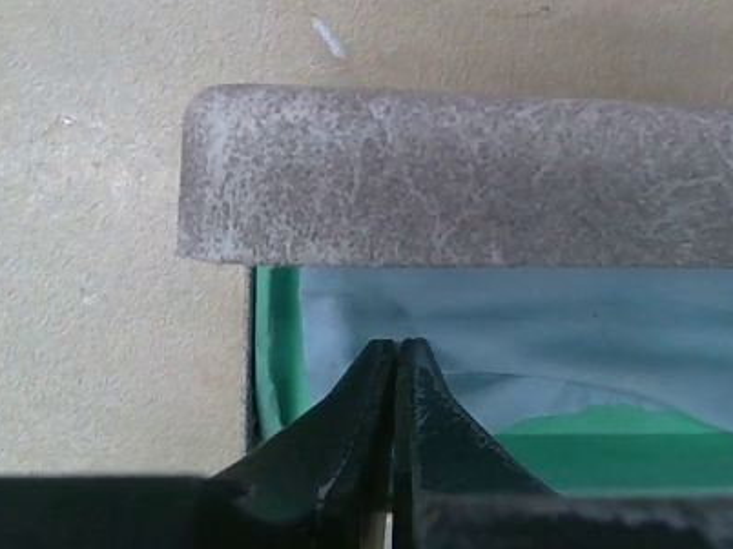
**Question:** From where this photo was taken, how far away is the spot at (161, 28)? Roughly is fine.
**Answer:** About 143 mm.

**Question:** Hey, which is nearer the camera, the spot at (478, 101) or the spot at (671, 79)?
**Answer:** The spot at (478, 101).

**Question:** Which is closer to the camera if you compare the spot at (228, 219) and the spot at (217, 323)?
**Answer:** The spot at (228, 219).

**Question:** Depth estimate for the spot at (482, 130), please. Roughly is fine.
**Answer:** About 65 mm.

**Question:** Compute the depth of the spot at (340, 422) in camera coordinates. Roughly is fine.
**Answer:** About 99 mm.

